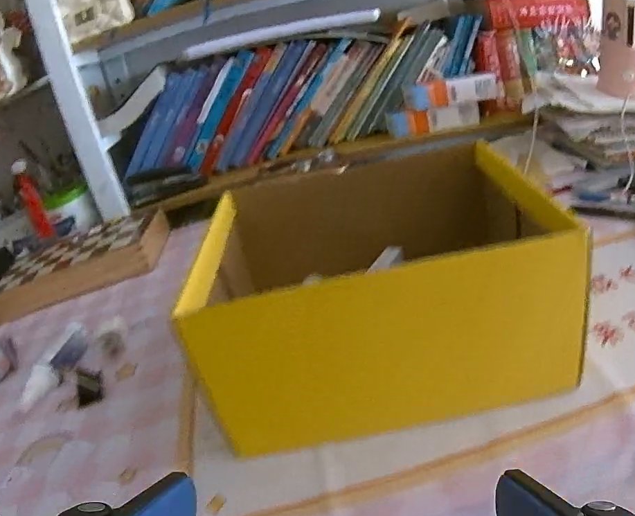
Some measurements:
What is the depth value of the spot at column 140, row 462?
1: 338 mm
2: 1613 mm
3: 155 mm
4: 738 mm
1
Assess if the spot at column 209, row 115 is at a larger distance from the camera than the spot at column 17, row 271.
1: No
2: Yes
2
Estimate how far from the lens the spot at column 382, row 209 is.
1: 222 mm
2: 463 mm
2
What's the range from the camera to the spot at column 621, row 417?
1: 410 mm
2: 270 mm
2
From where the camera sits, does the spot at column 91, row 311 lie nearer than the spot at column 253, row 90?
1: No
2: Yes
2
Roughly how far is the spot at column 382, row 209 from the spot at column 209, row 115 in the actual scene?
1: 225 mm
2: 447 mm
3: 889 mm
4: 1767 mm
2
